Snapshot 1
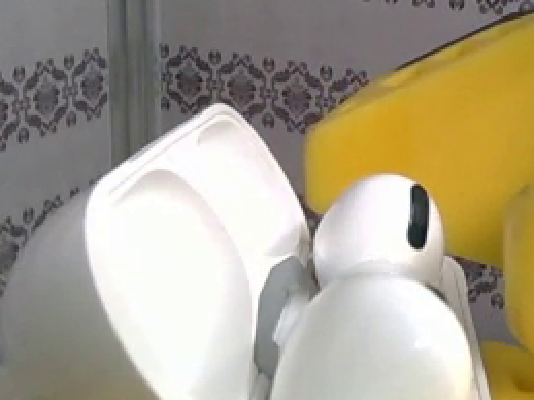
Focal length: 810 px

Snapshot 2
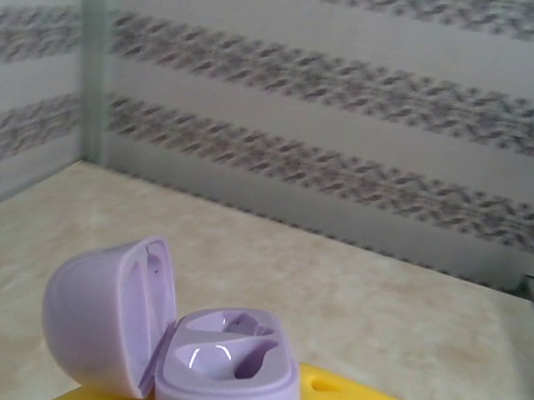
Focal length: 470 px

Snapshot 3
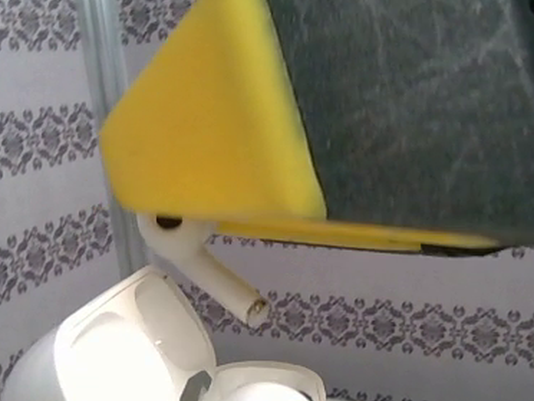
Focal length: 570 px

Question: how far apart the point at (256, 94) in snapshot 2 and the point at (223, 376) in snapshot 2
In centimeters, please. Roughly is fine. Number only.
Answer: 66

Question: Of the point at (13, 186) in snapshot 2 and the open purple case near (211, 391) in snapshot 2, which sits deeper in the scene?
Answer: point at (13, 186) in snapshot 2

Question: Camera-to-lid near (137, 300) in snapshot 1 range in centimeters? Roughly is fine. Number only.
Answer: 6

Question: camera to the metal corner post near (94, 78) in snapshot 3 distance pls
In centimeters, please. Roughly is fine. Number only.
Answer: 75

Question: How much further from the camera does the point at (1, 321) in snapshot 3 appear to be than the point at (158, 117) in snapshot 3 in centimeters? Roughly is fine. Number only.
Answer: 53

